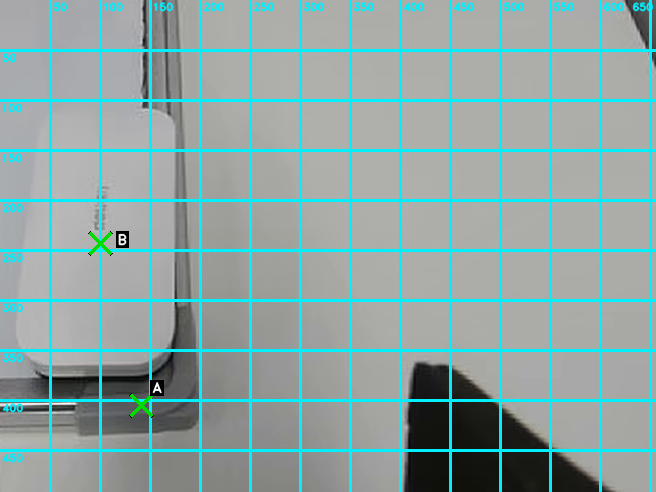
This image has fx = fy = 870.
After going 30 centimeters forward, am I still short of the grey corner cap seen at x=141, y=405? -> No
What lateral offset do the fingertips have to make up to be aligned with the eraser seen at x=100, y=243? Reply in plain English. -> With respect to the gripper tips, the lateral displacement of the eraser seen at x=100, y=243 is 3.4 centimeters to the left.
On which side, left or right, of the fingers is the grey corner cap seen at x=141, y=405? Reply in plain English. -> To line up with the grey corner cap seen at x=141, y=405, the gripper must shift left.
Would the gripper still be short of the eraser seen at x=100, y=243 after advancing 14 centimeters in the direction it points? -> Yes
